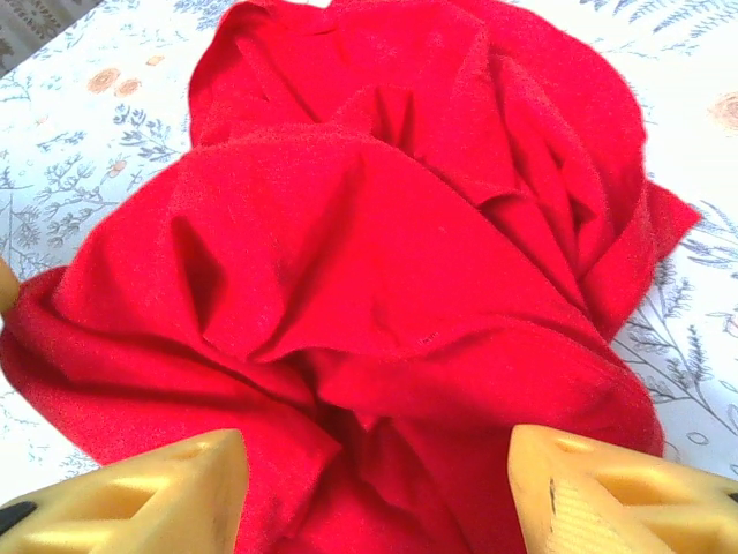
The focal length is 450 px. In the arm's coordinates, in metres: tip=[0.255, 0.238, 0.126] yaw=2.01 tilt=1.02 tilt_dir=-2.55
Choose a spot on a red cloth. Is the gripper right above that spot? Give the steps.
Red cloth: pixel (400, 245)
Going straight down, the gripper lands at: (424, 489)
Offset right in the image ≈ 0.004 m
Offset up in the image ≈ 0.069 m
Image right, in the arm's axes = (cos(yaw), sin(yaw)) = (cos(2.01), sin(2.01)) = (-0.425, 0.905)
Image up, in the arm's axes = (-sin(yaw), cos(yaw)) = (-0.905, -0.425)
Move = offset right × image right + offset up × image up = 0.004 × (-0.425, 0.905) + 0.069 × (-0.905, -0.425) = (-0.064, -0.026) m
Goal = tip + move = (0.255, 0.238) + (-0.064, -0.026) = (0.191, 0.212) m
Length of the move = √((-0.064)² + (-0.026)²) = 0.069 m
Lined up (within 0.02 m)? 0.069 ≥ 0.02, so no
